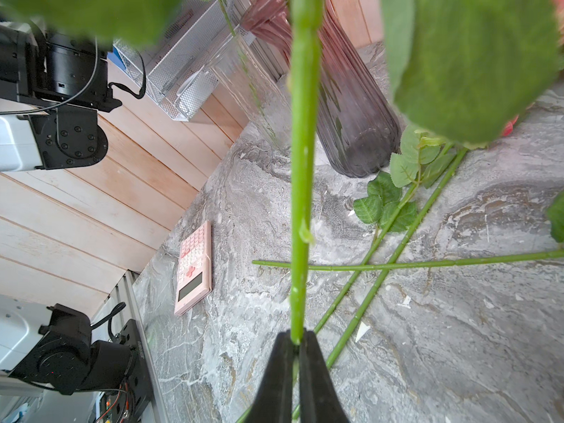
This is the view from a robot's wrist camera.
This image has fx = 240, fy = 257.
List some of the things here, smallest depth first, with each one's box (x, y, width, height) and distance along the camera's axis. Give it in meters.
1. clear glass vase: [241, 0, 159, 177]; 0.288 m
2. pink calculator: [174, 221, 38, 95]; 0.421 m
3. white metal mesh basket: [114, 0, 141, 121]; 0.599 m

